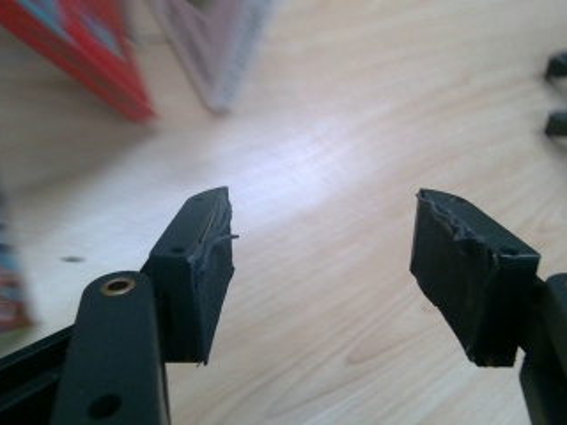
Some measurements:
Range to the surface at column 560, row 18 in centimetres? No need to be exact.
40
distance from camera to the surface at column 564, row 153 in centimetres? No need to be exact.
33
How far from the camera would you say the surface at column 528, row 317 is in centimetres? No need to be exact.
7
Which is at a greater distance from the camera, the surface at column 479, row 105 or the surface at column 206, row 163?
surface at column 479, row 105
Estimate how far from the lens the surface at column 431, row 349 is. (Unit: centimetres) No need to be exact.
23
For the log: distance between the surface at column 431, row 349 and the surface at column 528, row 317 in centimetres? No need to be exact.
17
From where this photo was taken, how far away is the surface at column 473, row 52 in centimetres? No need to be exact.
33
Length of the straight line joining the surface at column 473, row 52 and the surface at column 560, row 18 in centimetres? No need to be exact.
16
